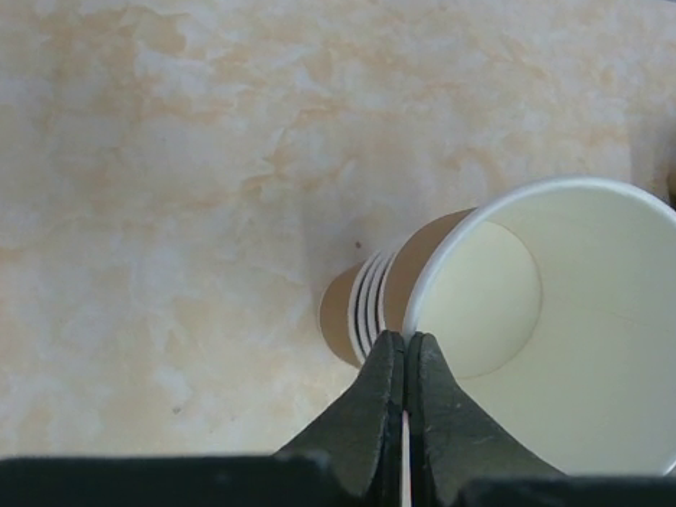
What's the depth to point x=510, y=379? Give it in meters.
0.215 meters
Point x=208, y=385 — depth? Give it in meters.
0.377 meters
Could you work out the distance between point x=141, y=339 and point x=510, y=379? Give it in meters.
0.229 meters
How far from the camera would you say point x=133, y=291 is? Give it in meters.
0.368 meters
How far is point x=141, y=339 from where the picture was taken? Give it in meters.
0.367 meters
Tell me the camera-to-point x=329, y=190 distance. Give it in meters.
0.415 meters
